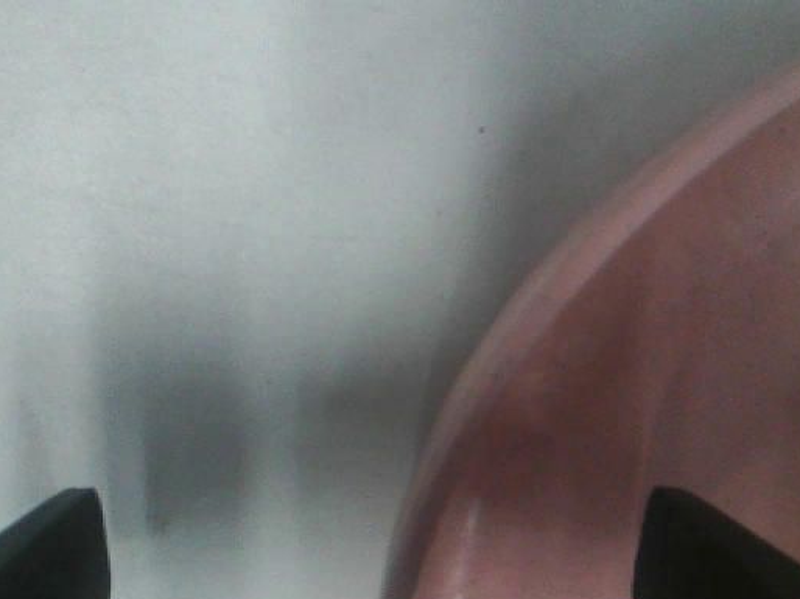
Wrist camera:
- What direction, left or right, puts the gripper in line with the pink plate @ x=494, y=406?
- Measured against the claw, the pink plate @ x=494, y=406 lies right.
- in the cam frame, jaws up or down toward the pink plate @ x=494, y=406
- Judging by the wrist camera, the tool tip reaches alignment with the pink plate @ x=494, y=406 by moving up.
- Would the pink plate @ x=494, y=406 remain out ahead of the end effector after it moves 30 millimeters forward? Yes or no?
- No.
